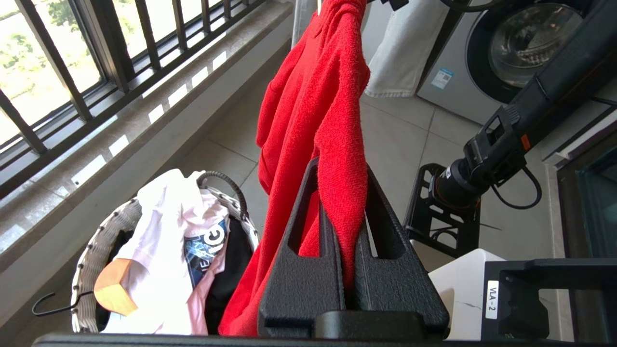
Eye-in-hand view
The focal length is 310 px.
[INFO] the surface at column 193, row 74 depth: 104.8 centimetres
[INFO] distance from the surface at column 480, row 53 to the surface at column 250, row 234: 124.4 centimetres
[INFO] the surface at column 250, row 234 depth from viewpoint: 69.5 centimetres
